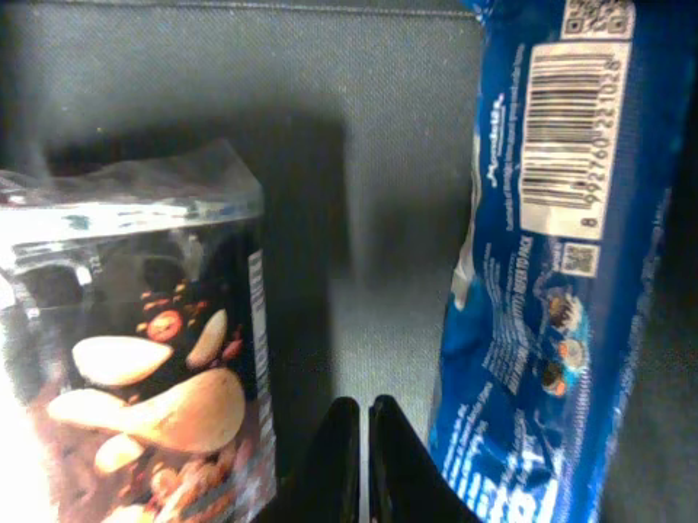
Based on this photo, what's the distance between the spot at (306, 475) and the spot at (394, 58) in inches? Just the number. 4.1
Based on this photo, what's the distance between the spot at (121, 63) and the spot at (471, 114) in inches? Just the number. 3.7
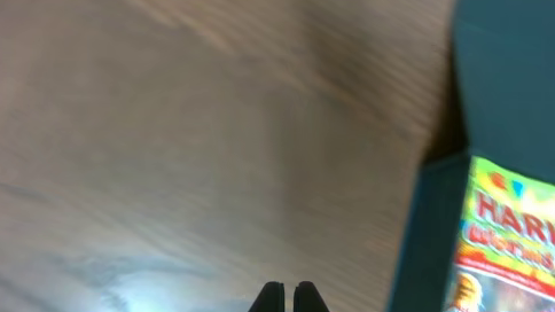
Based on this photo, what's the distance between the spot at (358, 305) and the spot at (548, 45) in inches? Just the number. 13.3
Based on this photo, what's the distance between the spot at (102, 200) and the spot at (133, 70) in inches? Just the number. 4.5
